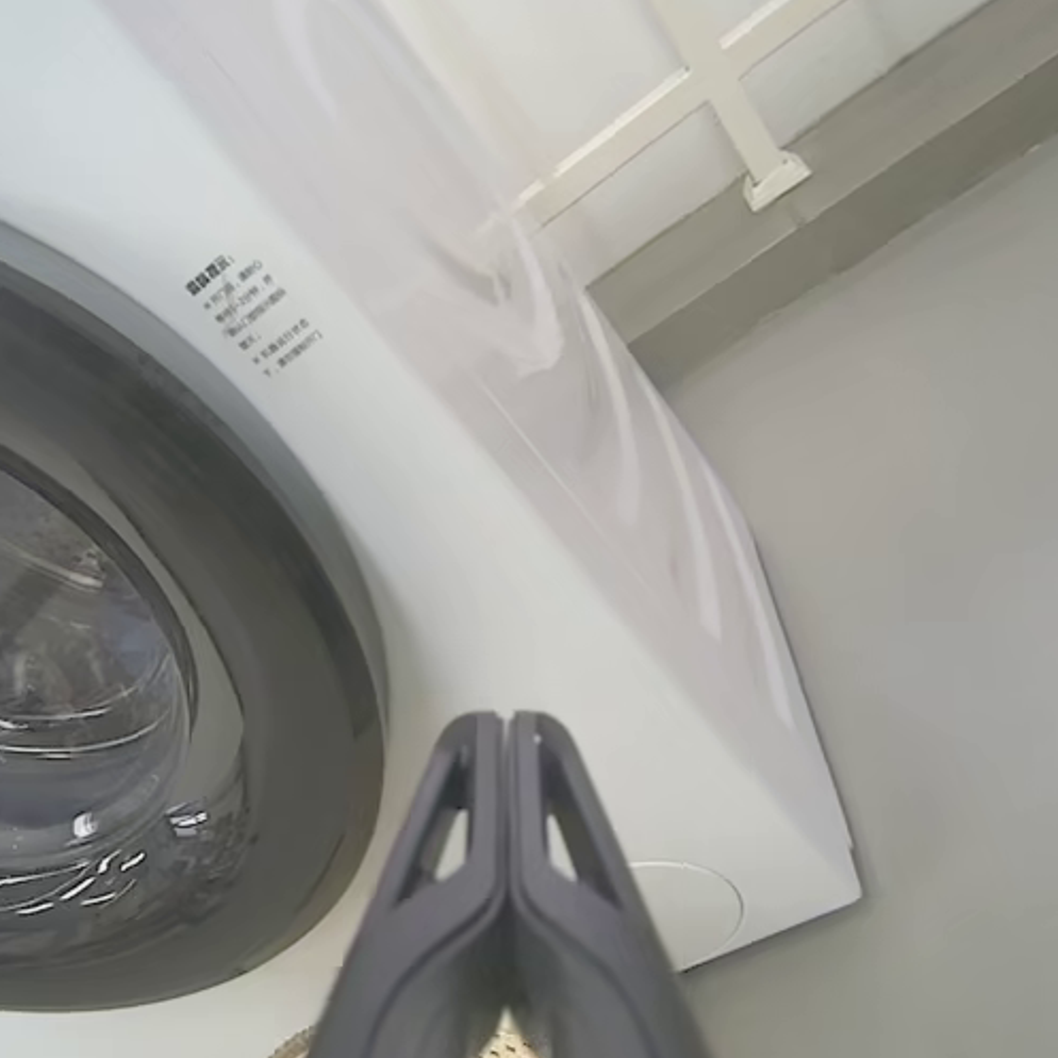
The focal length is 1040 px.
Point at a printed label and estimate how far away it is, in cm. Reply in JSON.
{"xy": [237, 290], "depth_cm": 37.3}
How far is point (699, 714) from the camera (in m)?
0.48
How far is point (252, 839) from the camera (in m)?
0.49
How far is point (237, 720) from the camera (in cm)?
46.2
